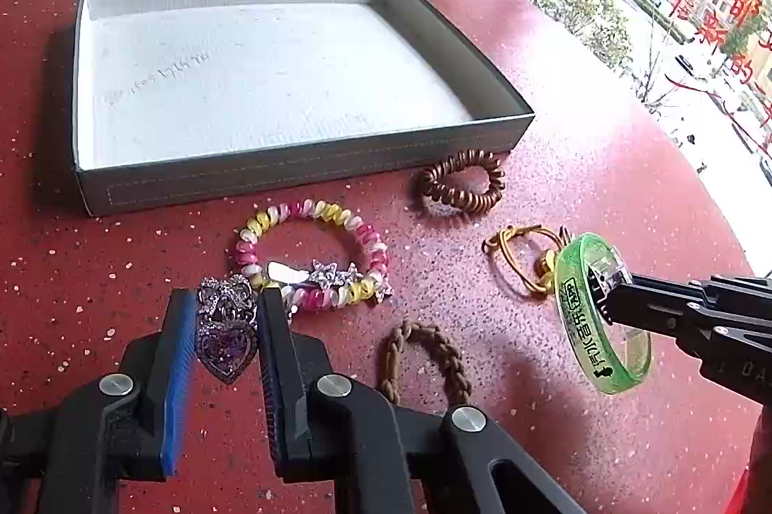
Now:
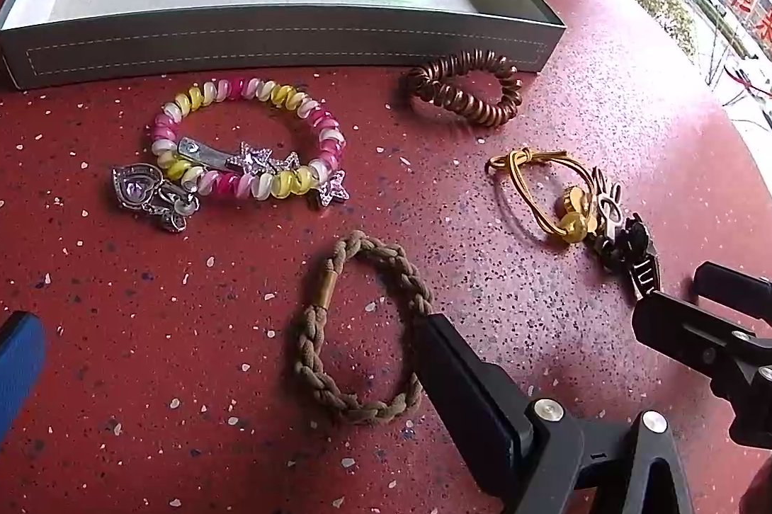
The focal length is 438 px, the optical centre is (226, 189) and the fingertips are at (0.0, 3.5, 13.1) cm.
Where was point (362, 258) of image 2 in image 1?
[412, 337]
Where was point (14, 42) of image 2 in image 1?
[96, 180]
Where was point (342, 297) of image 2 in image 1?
[403, 367]
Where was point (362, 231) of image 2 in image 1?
[408, 317]
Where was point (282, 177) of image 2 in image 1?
[353, 288]
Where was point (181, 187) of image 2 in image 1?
[273, 303]
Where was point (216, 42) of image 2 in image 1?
[271, 171]
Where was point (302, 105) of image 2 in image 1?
[348, 220]
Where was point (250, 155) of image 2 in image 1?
[322, 271]
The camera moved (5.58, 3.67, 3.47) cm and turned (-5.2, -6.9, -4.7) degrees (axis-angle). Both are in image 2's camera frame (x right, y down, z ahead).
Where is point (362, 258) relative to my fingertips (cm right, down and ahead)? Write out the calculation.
In image 1: (412, 337)
Lens distortion: too large to triangulate
Depth ≈ 14.3 cm
Right of the camera ≈ 4.6 cm
Down from the camera ≈ 2.3 cm
From the fingertips = (right, down, depth) - fingertips = (4.6, 2.3, 14.3) - (0.0, 3.5, 13.1) = (4.6, -1.2, 1.2) cm
Between the fingers? maybe
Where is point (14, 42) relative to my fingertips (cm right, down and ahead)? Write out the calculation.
In image 1: (96, 180)
Lens distortion: too large to triangulate
Depth ≈ 16.3 cm
Right of the camera ≈ -9.0 cm
Down from the camera ≈ -6.3 cm
From the fingertips = (right, down, depth) - fingertips = (-9.0, -6.3, 16.3) - (0.0, 3.5, 13.1) = (-9.0, -9.8, 3.2) cm
Between the fingers? no
